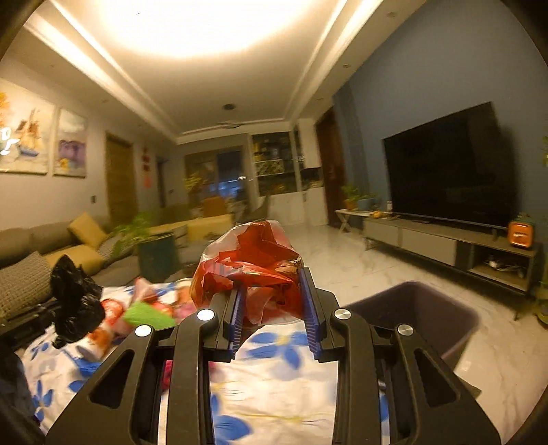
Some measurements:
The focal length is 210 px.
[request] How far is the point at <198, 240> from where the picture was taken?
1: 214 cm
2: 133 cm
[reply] 1
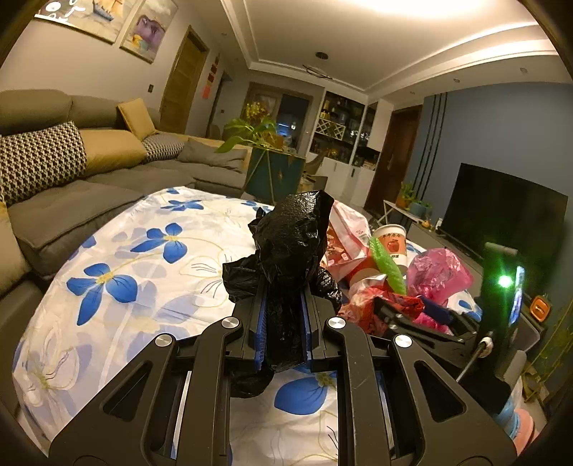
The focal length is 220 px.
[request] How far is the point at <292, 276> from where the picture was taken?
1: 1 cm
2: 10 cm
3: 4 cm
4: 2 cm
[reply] 2
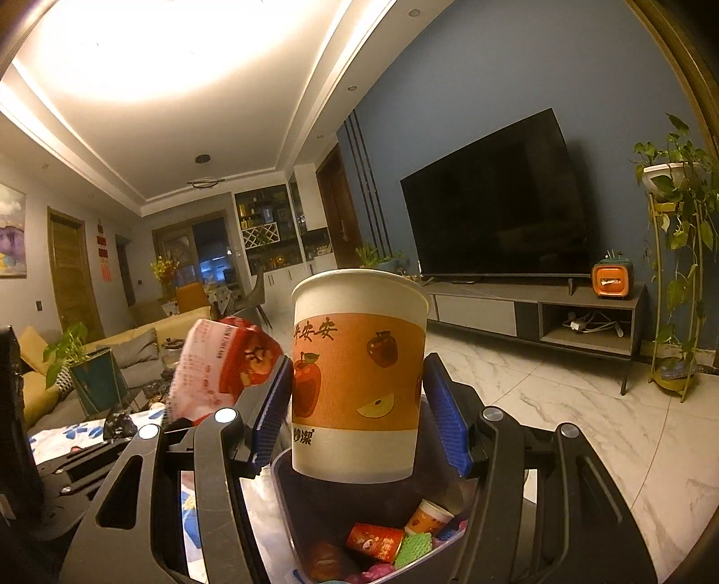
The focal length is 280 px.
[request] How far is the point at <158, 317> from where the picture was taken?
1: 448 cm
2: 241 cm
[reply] 2
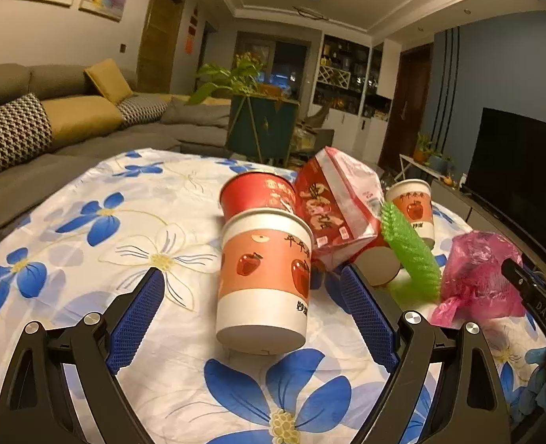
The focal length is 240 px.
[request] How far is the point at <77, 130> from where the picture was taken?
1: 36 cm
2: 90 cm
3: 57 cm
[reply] 2
